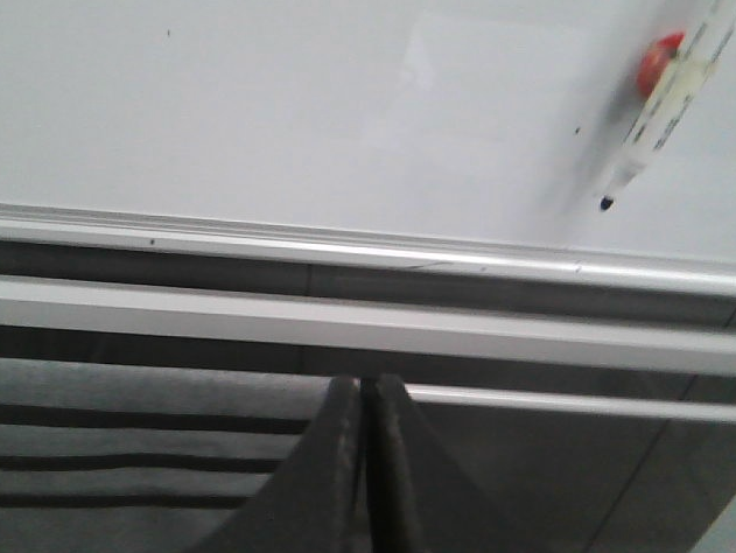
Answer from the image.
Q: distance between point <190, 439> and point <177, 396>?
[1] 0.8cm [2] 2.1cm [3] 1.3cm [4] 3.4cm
[4]
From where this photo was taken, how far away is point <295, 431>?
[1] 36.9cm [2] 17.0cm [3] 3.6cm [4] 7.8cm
[1]
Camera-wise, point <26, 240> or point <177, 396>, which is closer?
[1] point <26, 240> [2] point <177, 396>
[1]
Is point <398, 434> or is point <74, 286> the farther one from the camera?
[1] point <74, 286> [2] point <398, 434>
[1]
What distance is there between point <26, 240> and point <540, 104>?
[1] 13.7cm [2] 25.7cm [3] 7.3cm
[2]
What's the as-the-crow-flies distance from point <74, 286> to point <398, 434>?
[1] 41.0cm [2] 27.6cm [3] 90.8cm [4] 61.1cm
[2]
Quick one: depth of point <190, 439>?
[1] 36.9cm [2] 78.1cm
[1]
